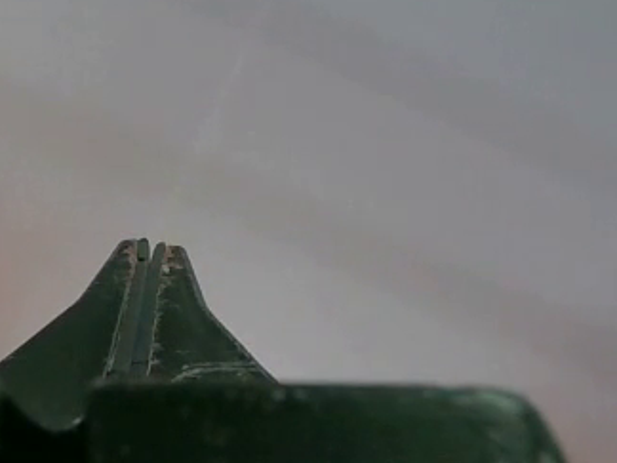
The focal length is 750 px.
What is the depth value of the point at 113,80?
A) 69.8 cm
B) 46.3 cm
A)
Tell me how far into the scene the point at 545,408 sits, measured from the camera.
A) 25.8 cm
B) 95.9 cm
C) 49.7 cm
B)
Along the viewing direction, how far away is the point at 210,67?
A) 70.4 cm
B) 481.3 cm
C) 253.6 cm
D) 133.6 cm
A)
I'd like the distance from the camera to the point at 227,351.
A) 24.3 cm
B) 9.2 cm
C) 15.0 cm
B)
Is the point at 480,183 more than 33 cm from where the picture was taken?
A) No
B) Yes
B)
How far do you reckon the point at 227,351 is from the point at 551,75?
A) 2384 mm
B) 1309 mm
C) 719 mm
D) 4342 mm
C)
